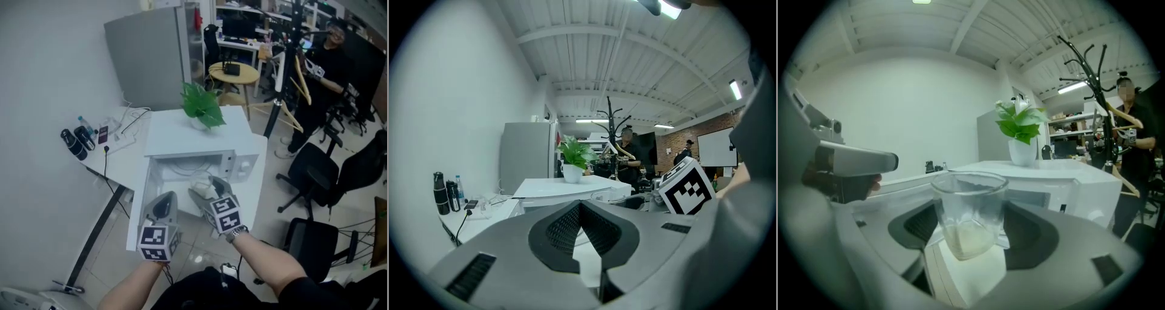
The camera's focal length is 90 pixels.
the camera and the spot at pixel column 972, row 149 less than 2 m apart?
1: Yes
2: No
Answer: 1: Yes
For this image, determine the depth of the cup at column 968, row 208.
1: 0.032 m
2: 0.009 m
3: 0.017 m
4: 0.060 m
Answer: 4: 0.060 m
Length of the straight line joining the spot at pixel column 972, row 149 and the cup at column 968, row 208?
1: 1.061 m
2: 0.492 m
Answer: 1: 1.061 m
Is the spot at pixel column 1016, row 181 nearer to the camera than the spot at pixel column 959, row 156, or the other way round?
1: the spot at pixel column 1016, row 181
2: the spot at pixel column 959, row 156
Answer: 1: the spot at pixel column 1016, row 181
